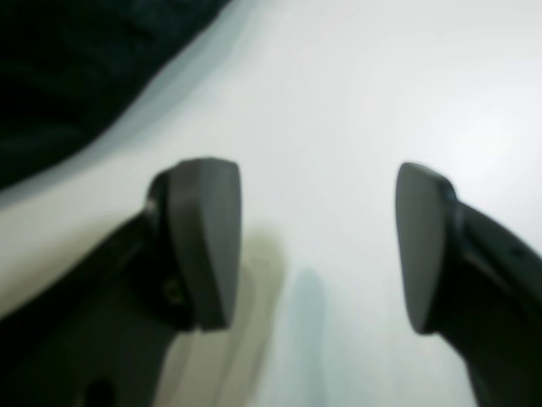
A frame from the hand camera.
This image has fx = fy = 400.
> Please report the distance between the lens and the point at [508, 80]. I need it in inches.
6.4
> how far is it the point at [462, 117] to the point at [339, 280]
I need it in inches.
3.3
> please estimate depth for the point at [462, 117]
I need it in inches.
6.2
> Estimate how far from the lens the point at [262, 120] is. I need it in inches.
6.0
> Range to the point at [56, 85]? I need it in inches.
5.5
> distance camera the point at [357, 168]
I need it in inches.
6.0
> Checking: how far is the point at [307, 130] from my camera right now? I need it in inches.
6.0
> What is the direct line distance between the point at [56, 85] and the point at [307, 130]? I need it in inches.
3.3
